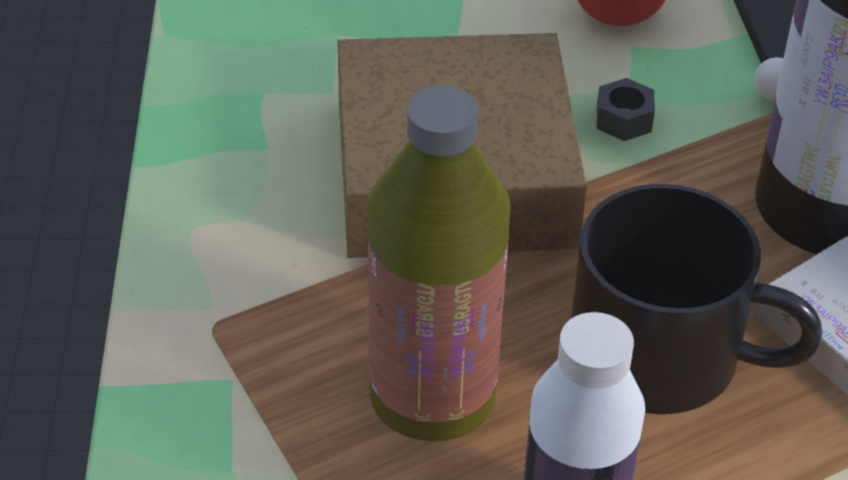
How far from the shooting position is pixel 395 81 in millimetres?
948

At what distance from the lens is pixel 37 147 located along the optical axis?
2276 mm

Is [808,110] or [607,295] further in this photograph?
[808,110]

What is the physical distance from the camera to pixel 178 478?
0.819 meters

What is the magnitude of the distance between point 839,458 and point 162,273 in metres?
0.360

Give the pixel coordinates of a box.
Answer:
(507,125)

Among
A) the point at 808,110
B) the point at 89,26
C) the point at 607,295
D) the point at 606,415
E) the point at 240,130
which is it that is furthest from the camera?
the point at 89,26

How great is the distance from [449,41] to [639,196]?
17.5 cm

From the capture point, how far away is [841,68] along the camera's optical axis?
2.763ft

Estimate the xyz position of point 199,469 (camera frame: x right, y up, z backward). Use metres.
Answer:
(-0.108, -0.110, -0.823)

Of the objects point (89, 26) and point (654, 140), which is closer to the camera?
point (654, 140)

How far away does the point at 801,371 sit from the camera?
0.871 meters

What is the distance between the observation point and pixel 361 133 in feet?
3.011

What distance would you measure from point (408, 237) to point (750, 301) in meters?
0.185

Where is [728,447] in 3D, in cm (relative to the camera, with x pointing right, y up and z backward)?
(14.8, -10.1, -83.6)

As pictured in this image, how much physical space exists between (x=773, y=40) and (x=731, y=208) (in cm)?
23.4

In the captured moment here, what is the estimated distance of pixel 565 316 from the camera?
89.4cm

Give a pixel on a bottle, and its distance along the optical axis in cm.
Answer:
(586, 406), 70.8 cm

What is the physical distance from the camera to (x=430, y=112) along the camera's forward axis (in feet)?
2.369
